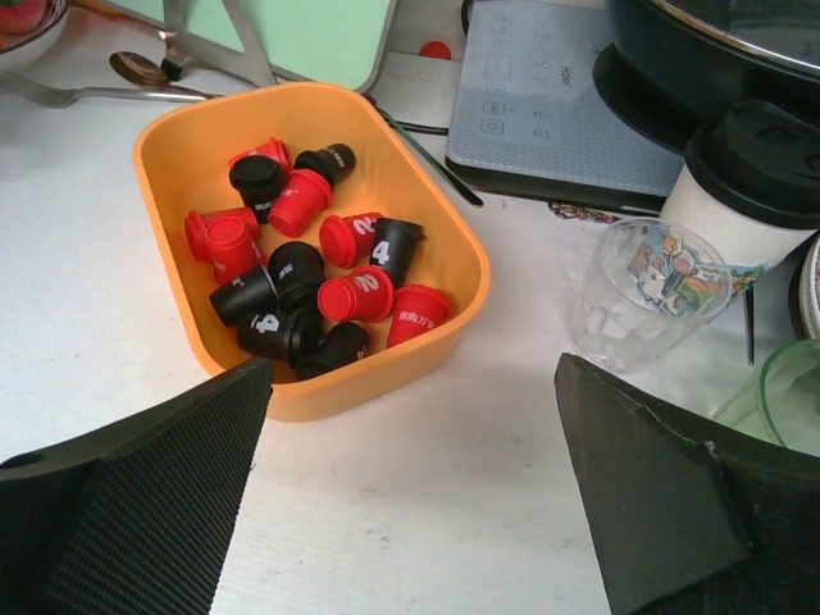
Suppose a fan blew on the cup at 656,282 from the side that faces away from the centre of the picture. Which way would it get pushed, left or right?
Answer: left
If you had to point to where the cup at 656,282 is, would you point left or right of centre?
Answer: right
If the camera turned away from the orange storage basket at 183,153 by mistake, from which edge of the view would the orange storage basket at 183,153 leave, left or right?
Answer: left
